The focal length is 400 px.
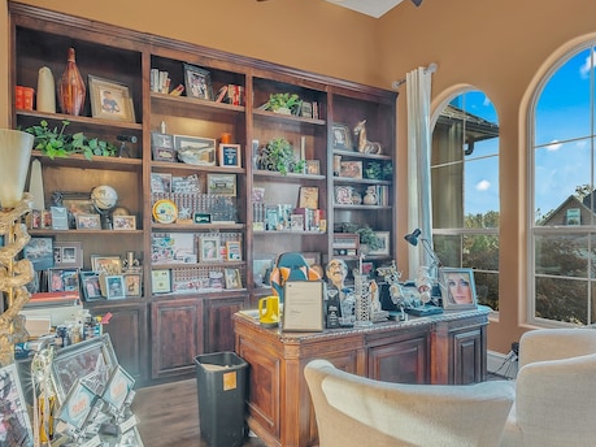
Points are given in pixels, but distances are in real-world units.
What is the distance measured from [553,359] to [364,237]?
9.06 feet

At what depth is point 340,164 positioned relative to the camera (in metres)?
4.64

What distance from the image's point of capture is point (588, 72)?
10.3ft

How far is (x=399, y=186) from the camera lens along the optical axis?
4820mm

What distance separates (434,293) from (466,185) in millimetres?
1806

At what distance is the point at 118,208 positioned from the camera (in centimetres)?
359

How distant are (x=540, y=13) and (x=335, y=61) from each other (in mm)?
2173

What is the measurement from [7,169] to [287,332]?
1424mm

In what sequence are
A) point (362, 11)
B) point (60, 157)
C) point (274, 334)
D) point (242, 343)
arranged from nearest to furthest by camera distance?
point (274, 334), point (242, 343), point (60, 157), point (362, 11)

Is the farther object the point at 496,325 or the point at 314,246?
the point at 314,246

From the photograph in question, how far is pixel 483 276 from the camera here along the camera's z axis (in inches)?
154

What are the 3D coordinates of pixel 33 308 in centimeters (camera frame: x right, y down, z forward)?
(-142, 46, 220)

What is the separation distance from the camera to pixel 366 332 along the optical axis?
2.23 m

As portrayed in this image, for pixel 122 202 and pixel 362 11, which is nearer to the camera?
pixel 122 202

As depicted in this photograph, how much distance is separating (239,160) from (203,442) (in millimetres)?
2437

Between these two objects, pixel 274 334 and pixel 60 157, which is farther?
pixel 60 157

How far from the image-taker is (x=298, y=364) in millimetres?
2037

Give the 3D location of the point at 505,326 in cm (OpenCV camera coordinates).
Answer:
(188, 93, 360)

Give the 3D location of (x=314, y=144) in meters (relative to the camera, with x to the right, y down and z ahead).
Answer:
(0.20, -0.90, 4.61)

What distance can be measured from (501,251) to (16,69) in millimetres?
4338

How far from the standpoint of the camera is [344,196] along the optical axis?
466 cm

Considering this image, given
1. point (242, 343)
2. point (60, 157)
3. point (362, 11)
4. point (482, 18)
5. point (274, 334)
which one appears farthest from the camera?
point (362, 11)

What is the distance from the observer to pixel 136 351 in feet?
11.1
